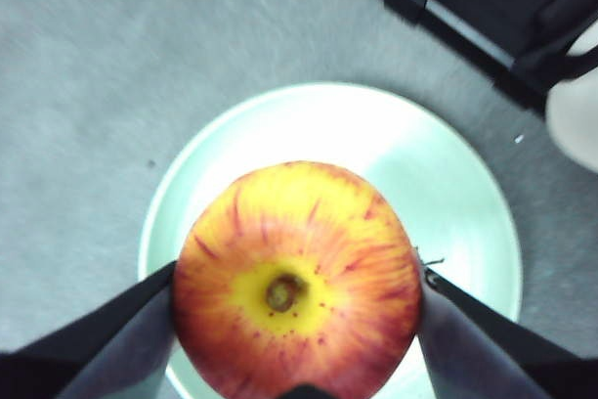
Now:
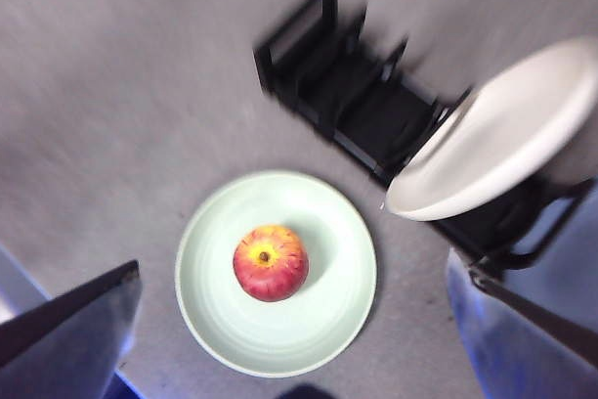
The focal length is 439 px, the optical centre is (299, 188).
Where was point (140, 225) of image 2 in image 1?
[87, 185]
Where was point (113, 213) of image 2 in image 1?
[43, 165]
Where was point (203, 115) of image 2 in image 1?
out of view
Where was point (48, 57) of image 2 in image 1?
out of view
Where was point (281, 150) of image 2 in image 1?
[324, 40]
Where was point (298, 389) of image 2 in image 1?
out of view
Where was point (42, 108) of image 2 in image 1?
out of view
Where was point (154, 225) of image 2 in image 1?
[111, 184]
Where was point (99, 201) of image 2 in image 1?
[19, 146]
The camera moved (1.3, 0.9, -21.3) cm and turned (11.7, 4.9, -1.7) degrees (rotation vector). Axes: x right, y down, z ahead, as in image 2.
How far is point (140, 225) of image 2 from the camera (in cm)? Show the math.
Match in image 1: (87, 185)
Lens distortion: small
With the camera's turn undone = (87, 185) rotated by (-11.7, -4.9, 1.7) degrees = (33, 270)
Parallax in x = 33 − 140 = -107 px
Pixels from centre = 33 − 299 = -266 px
Depth = (focal length × move right − pixels from centre × move ahead) / parallax = (439 × 1.3 − (-266) × (-21.3)) / (-107) = (570.7 − 5665.8) / (-107) = -5095.1 / (-107) = 47.6 cm
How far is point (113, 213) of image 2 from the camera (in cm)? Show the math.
Match in image 1: (43, 165)
Lens distortion: small
With the camera's turn undone = (43, 165) rotated by (-11.7, -4.9, 1.7) degrees = (-13, 248)
Parallax in x = -13 − 113 = -126 px
Pixels from centre = -13 − 299 = -312 px
Depth = (focal length × move right − pixels from centre × move ahead) / parallax = (439 × 1.3 − (-312) × (-21.3)) / (-126) = (570.7 − 6645.6) / (-126) = -6074.9 / (-126) = 48.2 cm
